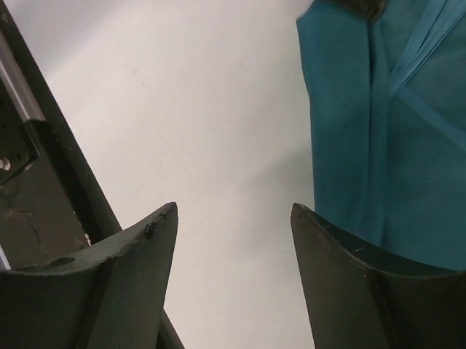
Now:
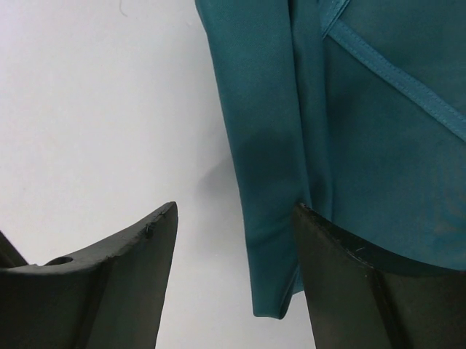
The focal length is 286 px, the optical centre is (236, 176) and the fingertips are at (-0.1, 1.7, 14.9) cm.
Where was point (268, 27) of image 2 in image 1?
[352, 88]
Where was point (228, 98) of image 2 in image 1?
[317, 129]
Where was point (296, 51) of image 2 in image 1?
[370, 106]
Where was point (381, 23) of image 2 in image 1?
[438, 90]
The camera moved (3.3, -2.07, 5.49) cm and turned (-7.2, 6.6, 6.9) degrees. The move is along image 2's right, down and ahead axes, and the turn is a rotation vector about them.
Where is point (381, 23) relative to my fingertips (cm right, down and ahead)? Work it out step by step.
Match in image 1: (438, 90)
Lens distortion: small
Corrected for the turn = (438, 90) rotated by (7.2, -6.6, -6.9) degrees = (387, 35)
Shift in y = 35 − 23 = 12 px
Pixels from centre = 35 − 176 = -141 px
Depth = (focal length × move down − pixels from centre × move ahead) ÷ shift = (286 × (-2.07) − (-141) × 5.49) ÷ 12 = (-592.02 − (-774.09)) ÷ 12 = 182.07 ÷ 12 = 15.2 cm
Right of the camera ≈ 7.8 cm
Down from the camera ≈ -8.3 cm
Offset = (right, down, depth) − fingertips = (7.8, -8.3, 15.2) − (-0.1, 1.7, 14.9) = (7.9, -10.0, 0.3) cm
Would closing now pinch that exact spot? no
